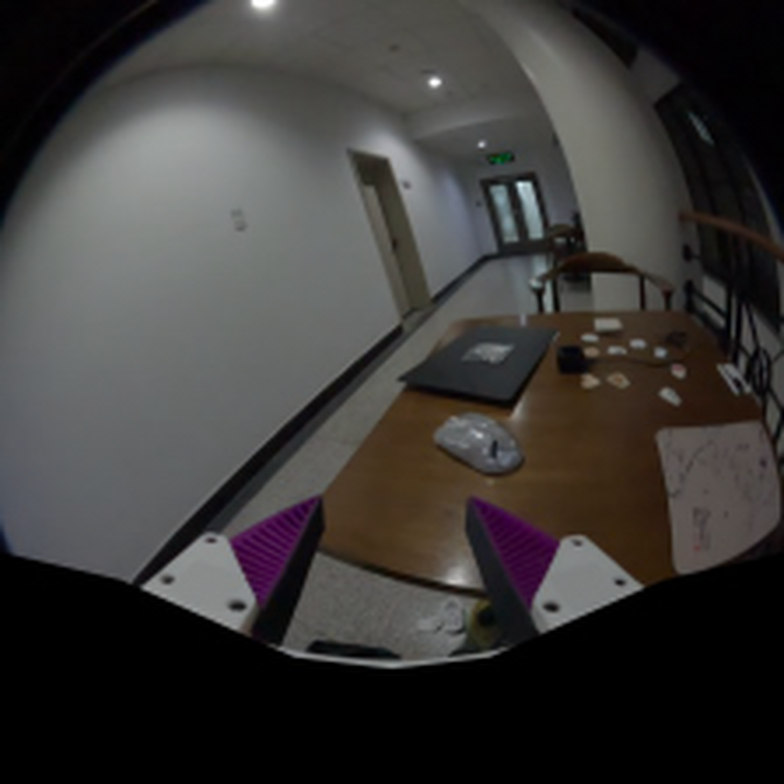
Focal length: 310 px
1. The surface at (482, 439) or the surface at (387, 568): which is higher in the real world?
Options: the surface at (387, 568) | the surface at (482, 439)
the surface at (482, 439)
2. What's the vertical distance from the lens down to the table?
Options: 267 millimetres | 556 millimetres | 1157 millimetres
267 millimetres
